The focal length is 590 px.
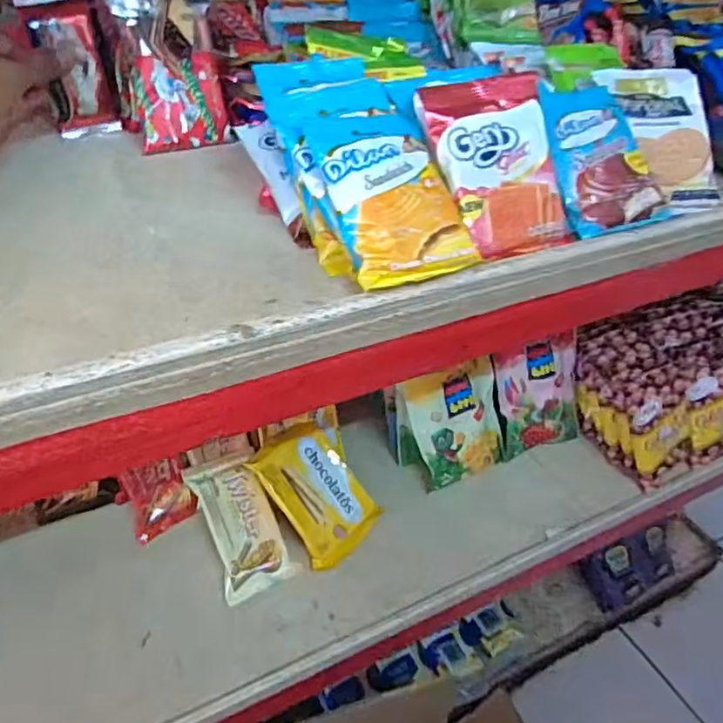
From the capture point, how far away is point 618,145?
36.7 cm

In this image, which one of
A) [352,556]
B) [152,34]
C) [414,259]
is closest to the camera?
[414,259]

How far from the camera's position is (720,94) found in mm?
532

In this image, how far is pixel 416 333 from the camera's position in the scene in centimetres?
30.9

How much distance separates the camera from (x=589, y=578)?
1067 mm

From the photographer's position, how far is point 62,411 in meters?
0.227

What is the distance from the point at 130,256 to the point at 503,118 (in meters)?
0.221

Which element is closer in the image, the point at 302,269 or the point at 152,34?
the point at 302,269

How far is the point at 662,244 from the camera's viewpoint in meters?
0.367

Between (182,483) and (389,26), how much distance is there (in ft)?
1.632

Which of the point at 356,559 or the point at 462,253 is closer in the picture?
the point at 462,253

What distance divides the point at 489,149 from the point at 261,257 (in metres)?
0.138

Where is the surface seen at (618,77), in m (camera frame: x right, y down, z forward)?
(0.171, -0.192, 0.403)

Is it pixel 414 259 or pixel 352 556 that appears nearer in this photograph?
pixel 414 259

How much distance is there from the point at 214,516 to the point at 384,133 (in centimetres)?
42.3

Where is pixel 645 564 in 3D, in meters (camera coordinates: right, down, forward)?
(0.481, 0.345, 1.089)

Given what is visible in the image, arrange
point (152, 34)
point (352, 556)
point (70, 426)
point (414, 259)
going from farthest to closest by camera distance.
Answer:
point (352, 556), point (152, 34), point (414, 259), point (70, 426)

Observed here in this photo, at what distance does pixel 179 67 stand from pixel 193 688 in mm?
506

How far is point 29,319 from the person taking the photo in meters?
0.262

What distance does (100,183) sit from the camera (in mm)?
368

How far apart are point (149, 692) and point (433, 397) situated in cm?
38.5

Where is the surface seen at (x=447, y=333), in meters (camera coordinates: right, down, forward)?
(0.045, -0.016, 0.322)

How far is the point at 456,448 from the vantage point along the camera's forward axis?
68.3 cm
